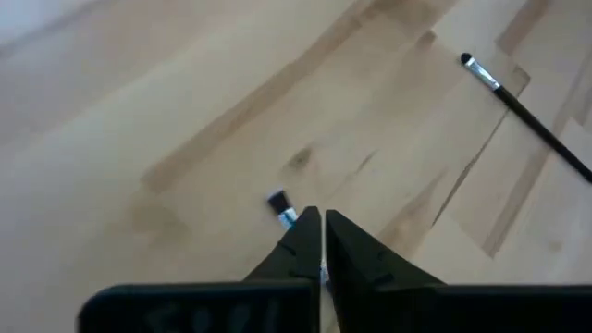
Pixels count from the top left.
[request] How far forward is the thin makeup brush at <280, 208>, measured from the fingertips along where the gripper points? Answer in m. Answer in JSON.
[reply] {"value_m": 0.046}
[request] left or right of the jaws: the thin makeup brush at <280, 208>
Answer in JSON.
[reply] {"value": "left"}
